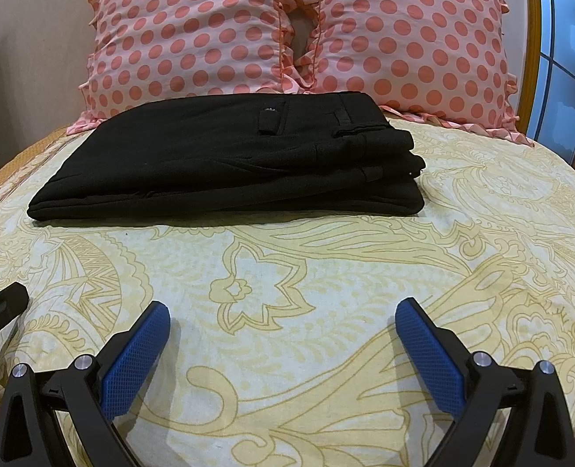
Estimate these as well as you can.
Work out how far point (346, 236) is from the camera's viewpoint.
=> 15.4 cm
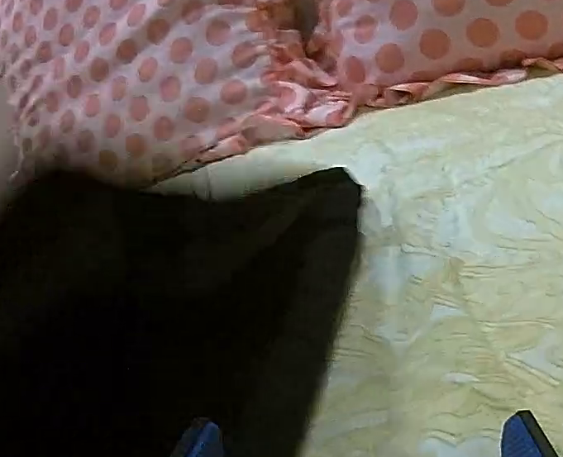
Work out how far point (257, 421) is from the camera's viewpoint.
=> 15.2 cm
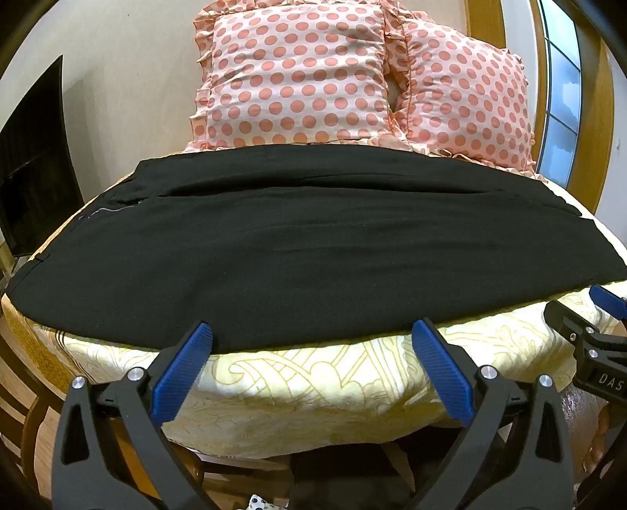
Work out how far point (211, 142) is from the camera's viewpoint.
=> 46.5 cm
